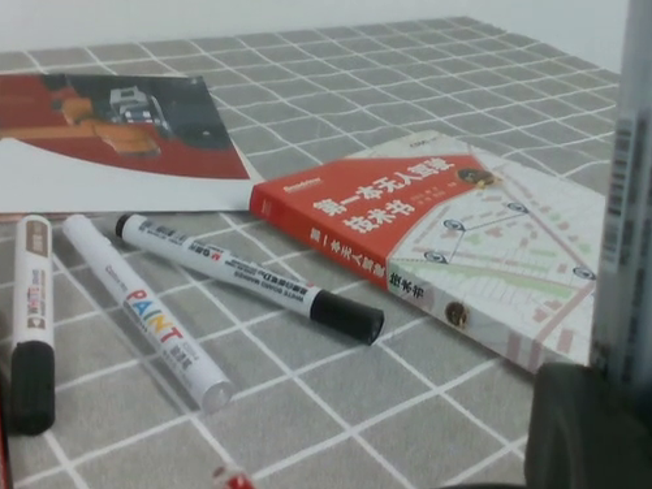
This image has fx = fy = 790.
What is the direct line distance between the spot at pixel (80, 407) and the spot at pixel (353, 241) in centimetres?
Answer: 16.6
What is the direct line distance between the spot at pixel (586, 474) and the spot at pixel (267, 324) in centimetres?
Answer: 27.8
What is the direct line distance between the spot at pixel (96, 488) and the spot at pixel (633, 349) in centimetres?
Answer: 20.5
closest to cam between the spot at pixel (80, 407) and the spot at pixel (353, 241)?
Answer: spot at pixel (80, 407)
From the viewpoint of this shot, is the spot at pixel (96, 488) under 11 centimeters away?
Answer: No.
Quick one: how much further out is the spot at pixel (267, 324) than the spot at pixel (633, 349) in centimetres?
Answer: 24.6
